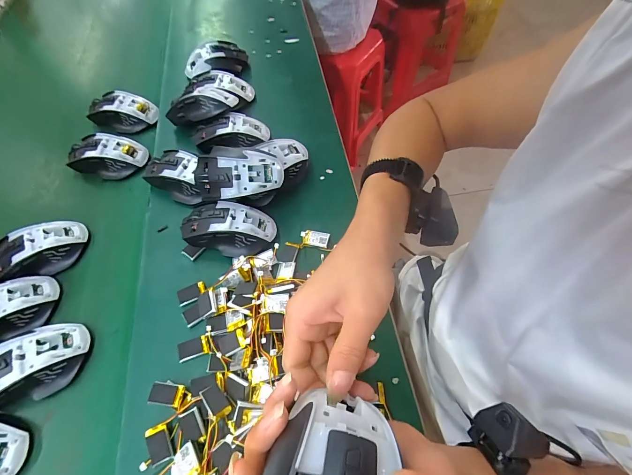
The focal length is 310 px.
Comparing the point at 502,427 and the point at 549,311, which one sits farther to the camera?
the point at 549,311

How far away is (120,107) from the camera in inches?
20.57

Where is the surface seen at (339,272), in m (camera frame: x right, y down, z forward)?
(0.017, 0.025, 0.221)

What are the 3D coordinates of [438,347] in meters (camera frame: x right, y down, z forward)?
(0.154, 0.139, 0.395)

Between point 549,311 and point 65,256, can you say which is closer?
point 549,311

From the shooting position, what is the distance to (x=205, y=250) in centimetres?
40.9

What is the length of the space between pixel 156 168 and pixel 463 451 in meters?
0.484

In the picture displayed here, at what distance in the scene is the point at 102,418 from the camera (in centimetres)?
32.7

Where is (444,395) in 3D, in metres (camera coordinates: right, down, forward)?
(0.168, 0.208, 0.411)

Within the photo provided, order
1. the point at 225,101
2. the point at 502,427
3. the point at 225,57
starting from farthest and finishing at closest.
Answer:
the point at 225,57, the point at 225,101, the point at 502,427

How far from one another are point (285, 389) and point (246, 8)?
2.746 feet

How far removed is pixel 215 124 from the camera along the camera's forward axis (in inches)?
18.90

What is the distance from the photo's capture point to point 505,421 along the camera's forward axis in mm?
238

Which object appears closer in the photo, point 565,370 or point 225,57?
point 565,370

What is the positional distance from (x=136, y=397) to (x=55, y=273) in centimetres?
20.8

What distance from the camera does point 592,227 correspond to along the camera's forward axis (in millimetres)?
230

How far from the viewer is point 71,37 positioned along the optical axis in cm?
107.3

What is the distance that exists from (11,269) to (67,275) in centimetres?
5.5

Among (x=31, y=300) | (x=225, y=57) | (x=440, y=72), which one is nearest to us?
(x=31, y=300)

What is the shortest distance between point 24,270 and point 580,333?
59.4cm

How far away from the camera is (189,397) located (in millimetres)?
322

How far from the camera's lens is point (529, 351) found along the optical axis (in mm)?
309

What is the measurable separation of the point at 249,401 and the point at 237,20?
2.508ft
